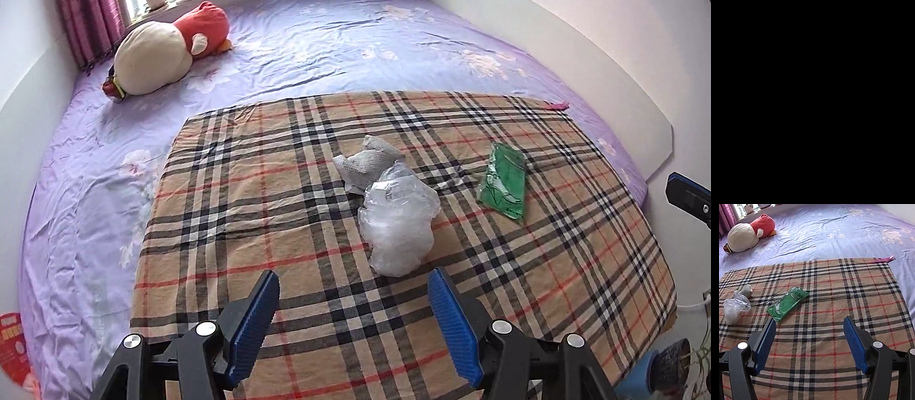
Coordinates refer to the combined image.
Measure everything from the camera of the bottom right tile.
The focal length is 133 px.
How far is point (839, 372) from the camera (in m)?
0.165
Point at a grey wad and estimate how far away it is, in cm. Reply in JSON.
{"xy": [745, 291], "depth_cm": 30.5}
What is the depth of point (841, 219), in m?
1.179
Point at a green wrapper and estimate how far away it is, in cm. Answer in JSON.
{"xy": [787, 303], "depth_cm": 27.3}
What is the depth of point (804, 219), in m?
1.305
